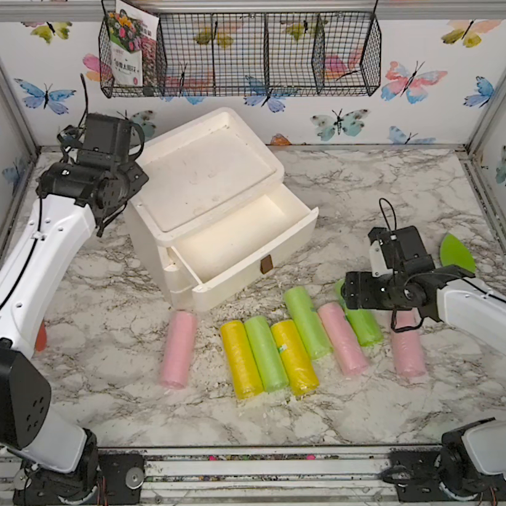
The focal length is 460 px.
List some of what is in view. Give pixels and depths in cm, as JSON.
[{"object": "white drawer cabinet", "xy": [214, 202], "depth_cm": 81.2}]
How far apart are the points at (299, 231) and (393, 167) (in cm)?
51.2
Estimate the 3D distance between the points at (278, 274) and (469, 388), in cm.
40.8
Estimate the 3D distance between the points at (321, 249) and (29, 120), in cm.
80.0
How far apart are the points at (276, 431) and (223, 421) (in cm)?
9.3
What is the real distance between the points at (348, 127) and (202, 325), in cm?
64.9
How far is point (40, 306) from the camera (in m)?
0.48
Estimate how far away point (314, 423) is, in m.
0.81
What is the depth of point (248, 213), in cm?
88.7
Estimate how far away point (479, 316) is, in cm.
56.7
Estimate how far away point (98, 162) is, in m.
0.61
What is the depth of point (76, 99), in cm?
115.1
